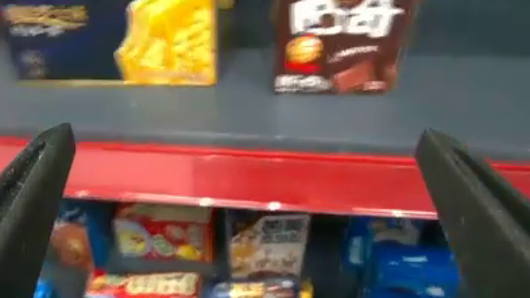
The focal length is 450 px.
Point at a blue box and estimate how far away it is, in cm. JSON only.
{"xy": [116, 6], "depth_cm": 29.3}
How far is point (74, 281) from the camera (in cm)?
63.5
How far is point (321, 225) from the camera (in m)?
0.71
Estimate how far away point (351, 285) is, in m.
0.64
